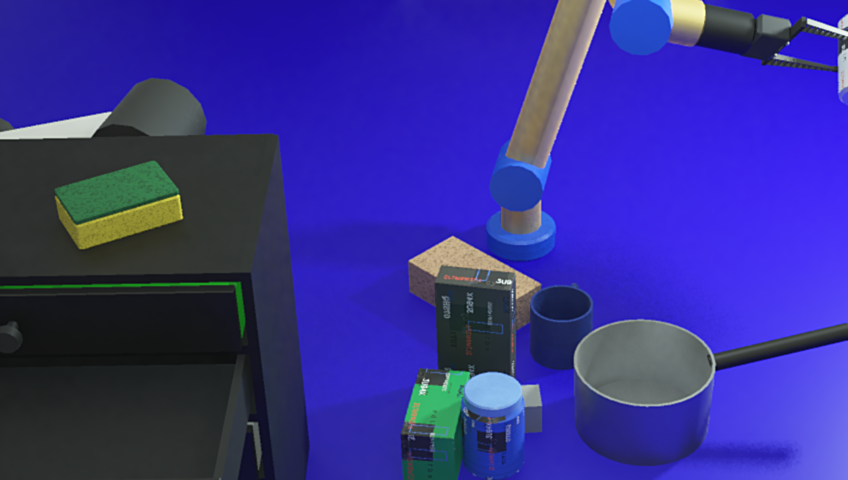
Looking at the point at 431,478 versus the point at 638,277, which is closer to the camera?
the point at 431,478

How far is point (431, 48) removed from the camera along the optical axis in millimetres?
2828

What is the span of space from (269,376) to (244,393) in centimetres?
5.1

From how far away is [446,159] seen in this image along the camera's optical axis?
249.8 centimetres

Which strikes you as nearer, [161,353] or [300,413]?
[161,353]

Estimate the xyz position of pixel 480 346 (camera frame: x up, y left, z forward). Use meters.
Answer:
(-0.132, -0.070, 1.940)

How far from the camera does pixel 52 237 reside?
60.38 inches

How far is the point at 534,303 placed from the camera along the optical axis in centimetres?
204.8

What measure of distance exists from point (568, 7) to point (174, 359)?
742mm

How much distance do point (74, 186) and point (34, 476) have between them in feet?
0.934

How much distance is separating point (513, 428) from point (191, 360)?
410mm

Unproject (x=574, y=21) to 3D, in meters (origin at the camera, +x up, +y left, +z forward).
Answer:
(0.285, -0.197, 2.043)

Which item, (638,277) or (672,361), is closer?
(672,361)

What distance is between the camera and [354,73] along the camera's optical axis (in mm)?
2758

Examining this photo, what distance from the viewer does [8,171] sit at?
164.3 centimetres

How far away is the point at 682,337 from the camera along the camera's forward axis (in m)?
1.949

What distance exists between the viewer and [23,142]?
5.558 ft
